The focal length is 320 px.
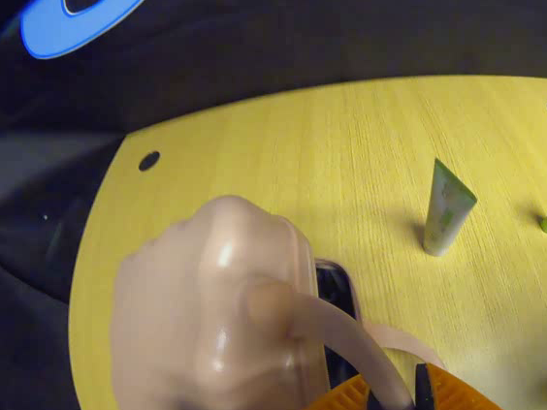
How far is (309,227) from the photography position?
14.97 inches

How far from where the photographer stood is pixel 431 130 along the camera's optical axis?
41.7cm

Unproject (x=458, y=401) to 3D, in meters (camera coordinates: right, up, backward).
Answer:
(0.057, -0.080, -0.074)

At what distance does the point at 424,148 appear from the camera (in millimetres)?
399

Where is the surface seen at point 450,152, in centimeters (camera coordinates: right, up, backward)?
(24.4, 9.1, -38.3)

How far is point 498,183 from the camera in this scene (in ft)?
1.097

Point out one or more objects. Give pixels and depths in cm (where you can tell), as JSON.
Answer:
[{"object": "pink suitcase", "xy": [209, 329], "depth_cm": 13.4}, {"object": "thin pink strap", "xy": [362, 349], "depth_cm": 10.3}, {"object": "pale tube", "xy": [447, 208]}, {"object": "yellow desk", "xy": [325, 136]}]

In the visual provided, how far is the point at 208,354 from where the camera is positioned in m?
0.126

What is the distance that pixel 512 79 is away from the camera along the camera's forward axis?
447mm

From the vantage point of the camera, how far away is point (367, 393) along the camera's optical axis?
0.094 m

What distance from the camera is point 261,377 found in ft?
0.411
